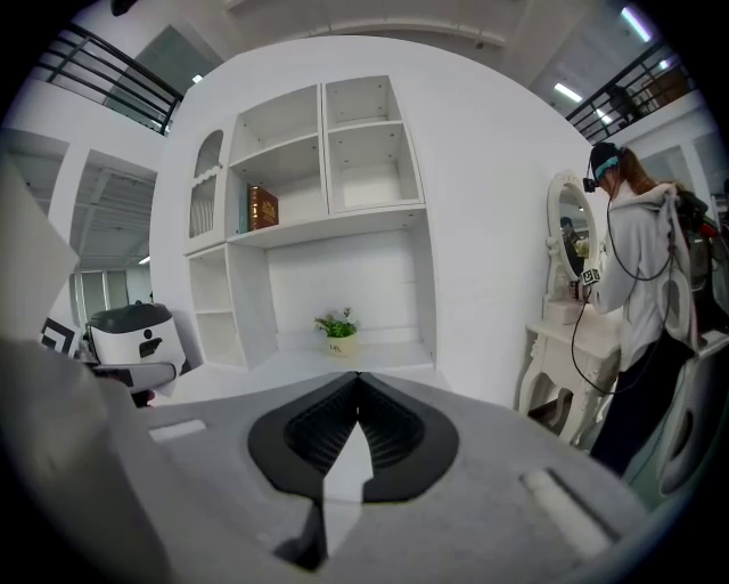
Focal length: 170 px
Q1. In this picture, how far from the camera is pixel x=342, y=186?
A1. Estimated at 670 mm.

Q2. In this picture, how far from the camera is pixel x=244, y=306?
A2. Estimated at 605 mm.

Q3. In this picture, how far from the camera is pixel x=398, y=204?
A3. Estimated at 466 mm.

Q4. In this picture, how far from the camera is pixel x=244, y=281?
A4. Estimated at 616 mm.

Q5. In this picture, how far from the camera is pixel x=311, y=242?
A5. Estimated at 752 mm.

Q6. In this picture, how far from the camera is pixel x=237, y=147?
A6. Estimated at 525 mm.

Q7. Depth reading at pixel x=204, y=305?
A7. Roughly 634 mm from the viewpoint.

